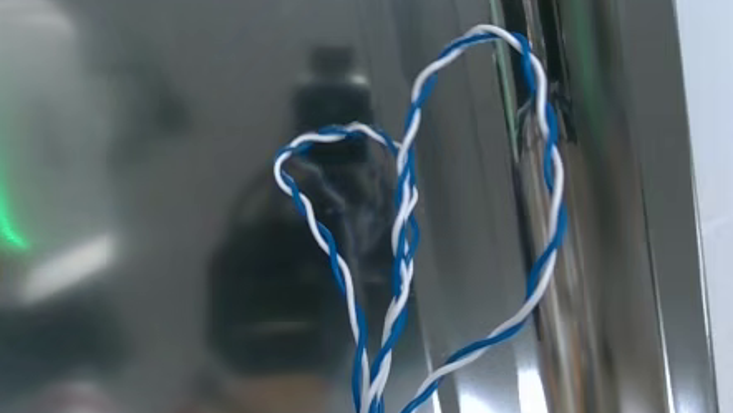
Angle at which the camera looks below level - 81°
